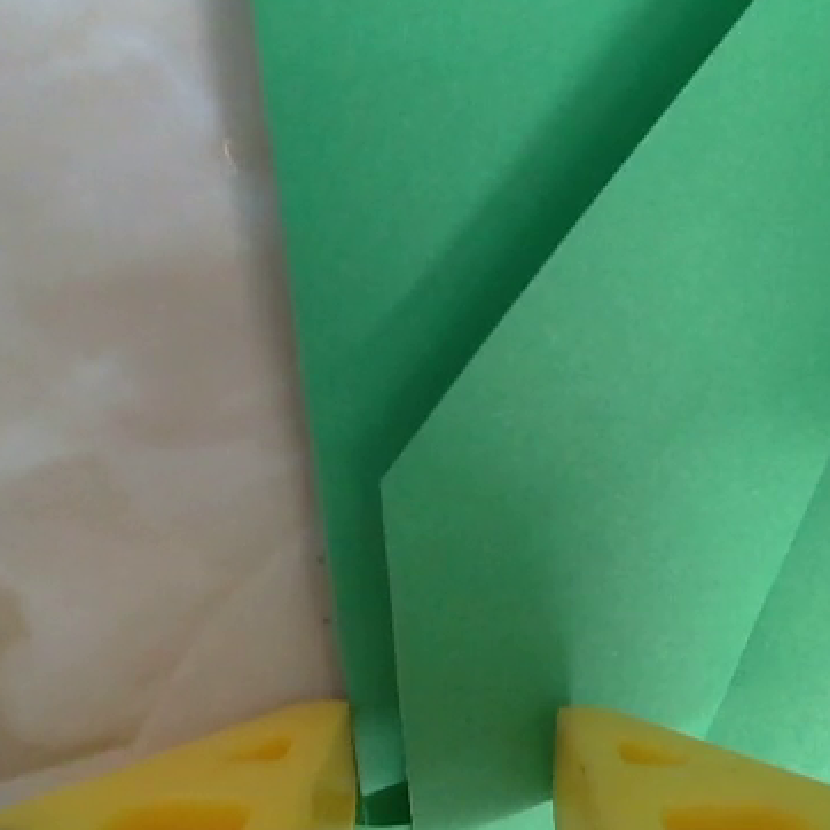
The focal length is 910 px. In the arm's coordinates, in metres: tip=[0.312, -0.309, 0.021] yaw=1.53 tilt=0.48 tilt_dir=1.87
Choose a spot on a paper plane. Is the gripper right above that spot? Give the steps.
Paper plane: pixel (695, 365)
Spot straight below the gripper: (442, 726)
Offset right in the picture ≈ 0.030 m
Offset up in the picture ≈ 0.037 m
Picture right, in the arm's axes = (cos(yaw), sin(yaw)) = (cos(1.53), sin(1.53)) = (0.041, 0.999)
Picture up, in the arm's axes = (-sin(yaw), cos(yaw)) = (-0.999, 0.041)
Move = offset right × picture right + offset up × picture up = 0.030 × (0.041, 0.999) + 0.037 × (-0.999, 0.041) = (-0.036, 0.031) m
New position = tip + move = (0.312, -0.309) + (-0.036, 0.031) = (0.276, -0.278) m
Distance to move = √((-0.036)² + 0.031²) = 0.048 m
Lined up (within 0.02 m)? 0.048 ≥ 0.02, so no
